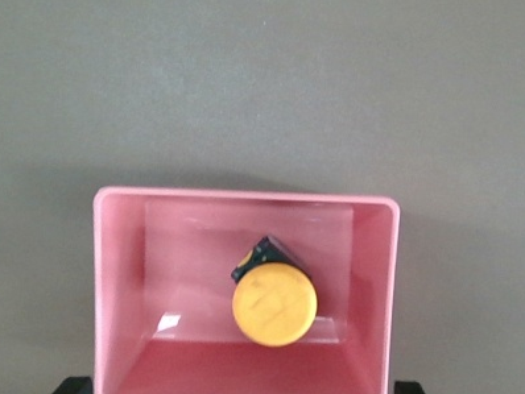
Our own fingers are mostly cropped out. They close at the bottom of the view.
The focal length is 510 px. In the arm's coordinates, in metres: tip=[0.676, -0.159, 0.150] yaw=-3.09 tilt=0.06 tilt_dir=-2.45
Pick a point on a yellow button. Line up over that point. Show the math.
Yellow button: pixel (273, 305)
Where the gripper would land: (249, 325)
Offset right in the picture ~ 0.011 m
Offset up in the picture ~ 0.009 m
Picture right, in the arm's axes = (cos(yaw), sin(yaw)) = (cos(-3.09), sin(-3.09)) = (-0.999, -0.052)
Picture up, in the arm's axes = (-sin(yaw), cos(yaw)) = (0.052, -0.999)
Move = offset right * picture right + offset up * picture up = 0.011 * (-0.999, -0.052) + 0.009 * (0.052, -0.999) = (-0.011, -0.010) m
Goal = tip + move = (0.676, -0.159) + (-0.011, -0.010) = (0.665, -0.169) m
Length of the move = sqrt((-0.011)**2 + (-0.010)**2) = 0.015 m
Lined up already (within 0.02 m)? 0.015 < 0.02, so yes
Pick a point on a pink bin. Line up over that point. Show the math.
Pink bin: pixel (174, 351)
Where the gripper would land: (249, 325)
Offset right in the picture ~ -0.046 m
Offset up in the picture ~ -0.037 m
Picture right, in the arm's axes = (cos(yaw), sin(yaw)) = (cos(-3.09), sin(-3.09)) = (-0.999, -0.052)
Picture up, in the arm's axes = (-sin(yaw), cos(yaw)) = (0.052, -0.999)
Move = offset right * picture right + offset up * picture up = -0.046 * (-0.999, -0.052) + (-0.037) * (0.052, -0.999) = (0.044, 0.039) m
Goal = tip + move = (0.676, -0.159) + (0.044, 0.039) = (0.720, -0.120) m
Length of the move = sqrt(0.044**2 + 0.039**2) = 0.059 m
Lined up already (within 0.02 m)? 0.059 >= 0.02, so no
